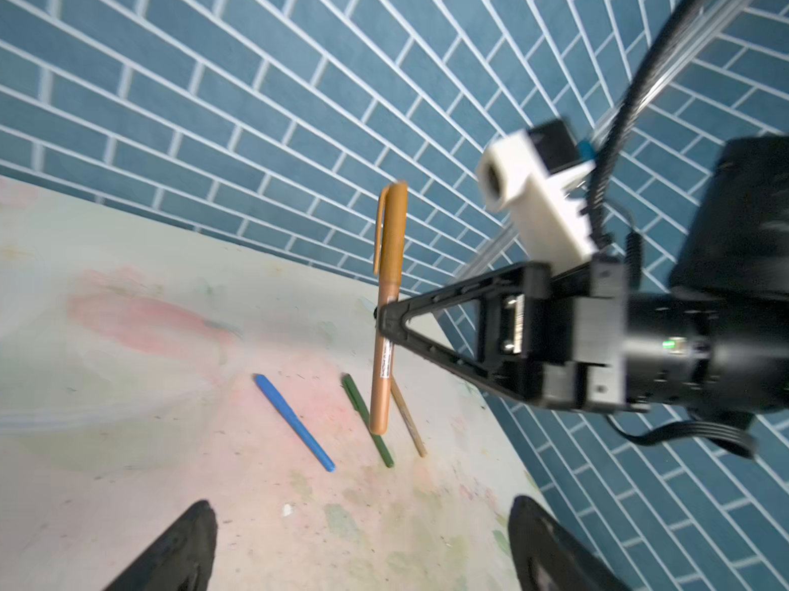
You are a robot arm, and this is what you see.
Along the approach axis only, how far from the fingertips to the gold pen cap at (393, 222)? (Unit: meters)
0.119 meters
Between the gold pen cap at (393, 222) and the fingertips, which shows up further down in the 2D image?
The fingertips
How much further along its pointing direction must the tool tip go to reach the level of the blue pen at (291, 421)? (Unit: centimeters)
25.2 centimeters
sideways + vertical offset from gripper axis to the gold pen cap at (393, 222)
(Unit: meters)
Right 0.020 meters, up 0.050 meters
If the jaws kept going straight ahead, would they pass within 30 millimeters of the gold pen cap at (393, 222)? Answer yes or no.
No
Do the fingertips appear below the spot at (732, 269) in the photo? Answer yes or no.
Yes
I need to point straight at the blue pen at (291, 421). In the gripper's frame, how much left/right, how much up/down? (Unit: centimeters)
Left 7.8 centimeters, down 19.9 centimeters
